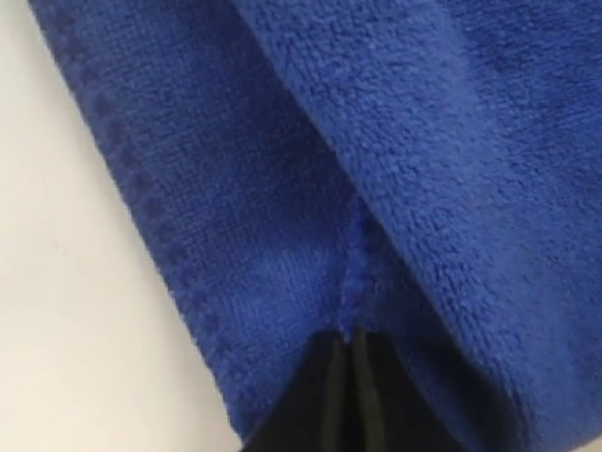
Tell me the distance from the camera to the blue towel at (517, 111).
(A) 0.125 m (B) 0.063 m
(A)
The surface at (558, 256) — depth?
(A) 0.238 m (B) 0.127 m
(B)
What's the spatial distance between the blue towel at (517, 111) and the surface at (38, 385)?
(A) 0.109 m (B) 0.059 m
(A)
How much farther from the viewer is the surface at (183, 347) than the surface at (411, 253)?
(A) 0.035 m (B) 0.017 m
(A)
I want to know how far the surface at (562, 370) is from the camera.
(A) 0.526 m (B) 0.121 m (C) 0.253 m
(B)
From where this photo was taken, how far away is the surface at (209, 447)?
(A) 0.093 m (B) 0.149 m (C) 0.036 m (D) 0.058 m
(B)
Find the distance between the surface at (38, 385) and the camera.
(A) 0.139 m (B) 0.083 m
(A)
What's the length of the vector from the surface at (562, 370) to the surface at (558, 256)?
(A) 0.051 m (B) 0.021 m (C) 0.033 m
(B)
